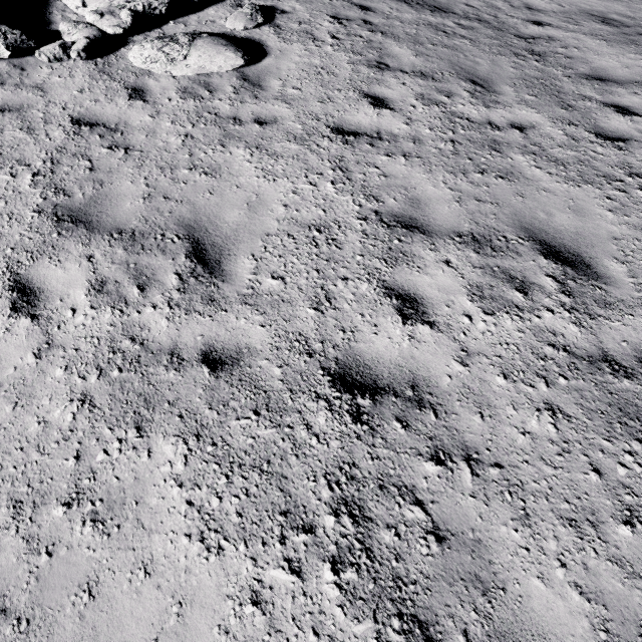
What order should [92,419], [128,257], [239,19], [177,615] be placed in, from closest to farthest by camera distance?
1. [177,615]
2. [92,419]
3. [128,257]
4. [239,19]

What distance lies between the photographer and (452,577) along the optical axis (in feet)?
6.97

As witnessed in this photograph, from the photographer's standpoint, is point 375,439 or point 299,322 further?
point 299,322

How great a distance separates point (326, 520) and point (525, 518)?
1425 mm

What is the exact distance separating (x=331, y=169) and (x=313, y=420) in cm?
353

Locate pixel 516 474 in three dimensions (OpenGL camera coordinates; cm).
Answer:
(150, -118, -246)

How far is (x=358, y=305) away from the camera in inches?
133

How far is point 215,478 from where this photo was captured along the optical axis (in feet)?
8.21

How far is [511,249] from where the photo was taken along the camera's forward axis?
371 cm

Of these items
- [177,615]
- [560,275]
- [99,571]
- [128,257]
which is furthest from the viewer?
[128,257]

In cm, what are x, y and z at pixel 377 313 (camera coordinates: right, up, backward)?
(59, 8, -333)

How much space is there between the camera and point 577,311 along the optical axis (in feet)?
10.7

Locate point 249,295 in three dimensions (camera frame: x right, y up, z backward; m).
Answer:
(-0.78, 0.28, -3.49)

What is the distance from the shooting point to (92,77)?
18.8 ft

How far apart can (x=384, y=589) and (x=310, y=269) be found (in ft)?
9.37

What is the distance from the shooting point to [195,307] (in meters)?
3.43

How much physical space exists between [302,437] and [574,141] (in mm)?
5993

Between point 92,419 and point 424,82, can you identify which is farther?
point 424,82

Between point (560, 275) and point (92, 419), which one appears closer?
point (92, 419)

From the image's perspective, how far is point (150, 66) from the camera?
5.81 m

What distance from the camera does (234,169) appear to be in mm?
4602

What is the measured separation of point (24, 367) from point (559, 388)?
499cm

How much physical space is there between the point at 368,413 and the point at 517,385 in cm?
137
